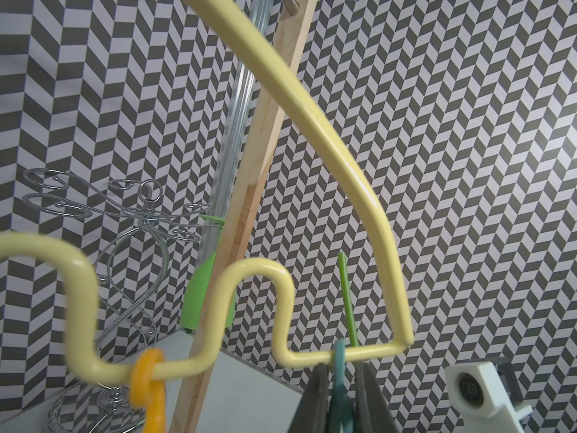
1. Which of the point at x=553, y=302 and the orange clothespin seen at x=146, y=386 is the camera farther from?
I'd go with the point at x=553, y=302.
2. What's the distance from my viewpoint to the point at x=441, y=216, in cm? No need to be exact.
The point at x=441, y=216 sits about 47 cm away.
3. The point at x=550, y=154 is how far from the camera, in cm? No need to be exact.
40 cm, roughly.
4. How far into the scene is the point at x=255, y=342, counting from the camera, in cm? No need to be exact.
That's 63 cm.
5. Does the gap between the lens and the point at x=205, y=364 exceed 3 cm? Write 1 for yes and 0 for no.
1
